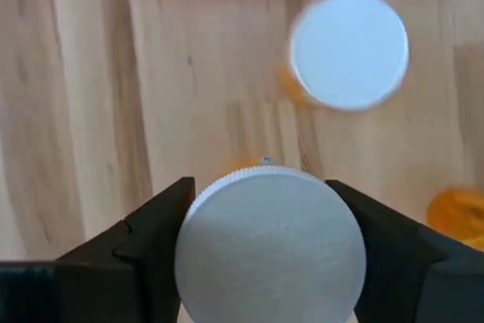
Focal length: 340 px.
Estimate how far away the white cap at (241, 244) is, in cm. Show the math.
True span ≈ 4.1 cm
Edges: (176, 244), (363, 244)
Span in the image = 363 - 176 = 187 px
Depth = focal length * true span / span in the image = 340 * 4.1 / 187 = 7.5 cm
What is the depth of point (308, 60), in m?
0.128
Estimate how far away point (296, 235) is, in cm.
7.3
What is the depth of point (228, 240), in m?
0.073
